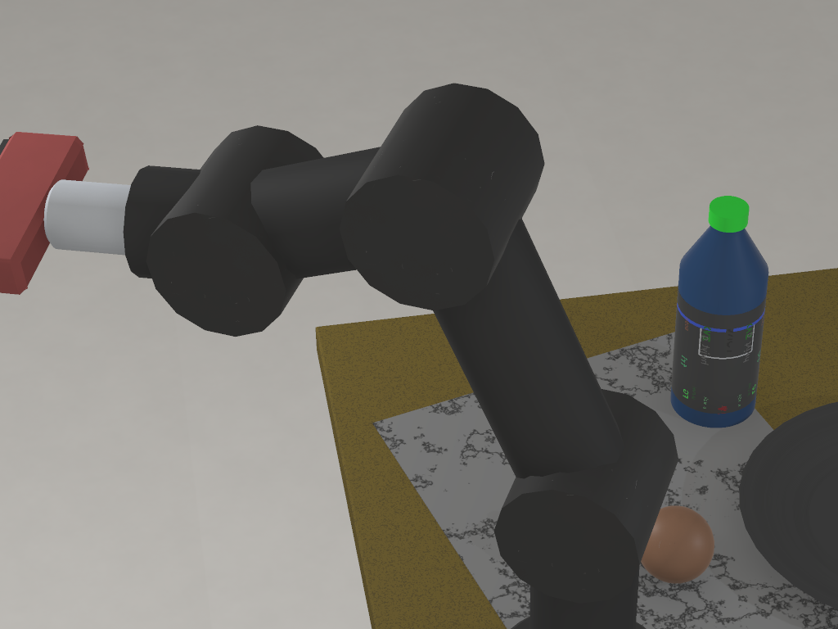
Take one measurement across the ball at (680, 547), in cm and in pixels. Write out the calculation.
Real size ≈ 5.5 cm
Endpoints: (667, 583), (694, 511)
Size in the image = sqrt((694 - 667)^2 + (583 - 511)^2) = 77 px
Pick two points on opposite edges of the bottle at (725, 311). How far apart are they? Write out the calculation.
Real size ≈ 6.7 cm
Endpoints: (677, 308), (763, 315)
Size in the image = sqrt((763 - 677)^2 + (315 - 308)^2) = 86 px
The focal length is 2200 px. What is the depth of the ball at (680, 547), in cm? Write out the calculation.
Distance from the camera = focal length * real size / size in the image = 2200 * 5.5 / 77 = 157.1 cm
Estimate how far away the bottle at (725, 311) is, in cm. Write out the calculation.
Distance from the camera = focal length * real size / size in the image = 2200 * 6.7 / 86 = 171.4 cm
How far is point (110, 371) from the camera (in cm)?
328.6
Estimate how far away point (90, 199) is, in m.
1.41
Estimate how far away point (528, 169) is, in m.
1.30
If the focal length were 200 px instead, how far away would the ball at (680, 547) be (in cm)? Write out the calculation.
Distance from the camera = focal length * real size / size in the image = 200 * 5.5 / 77 = 14.3 cm
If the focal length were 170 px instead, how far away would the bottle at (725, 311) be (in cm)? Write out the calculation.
Distance from the camera = focal length * real size / size in the image = 170 * 6.7 / 86 = 13.2 cm
